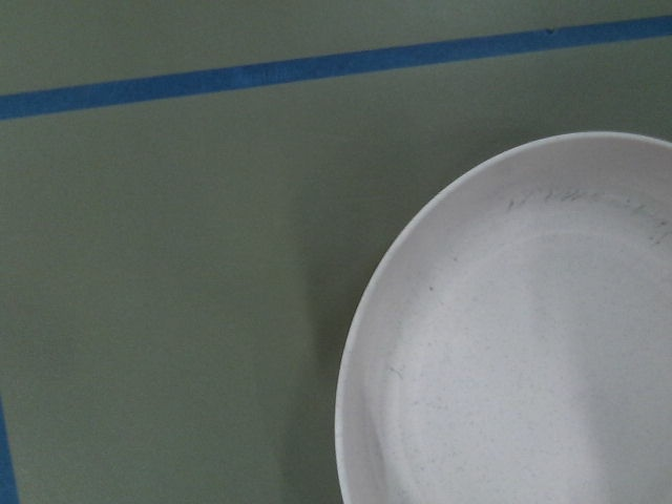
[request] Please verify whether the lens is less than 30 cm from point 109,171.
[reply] Yes.
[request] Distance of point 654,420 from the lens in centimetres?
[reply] 21.3
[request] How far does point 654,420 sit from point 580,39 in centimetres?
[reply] 17.7
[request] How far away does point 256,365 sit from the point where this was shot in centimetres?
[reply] 20.5
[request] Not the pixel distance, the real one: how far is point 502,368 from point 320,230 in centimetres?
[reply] 9.7
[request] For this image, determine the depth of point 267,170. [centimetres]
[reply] 20.8
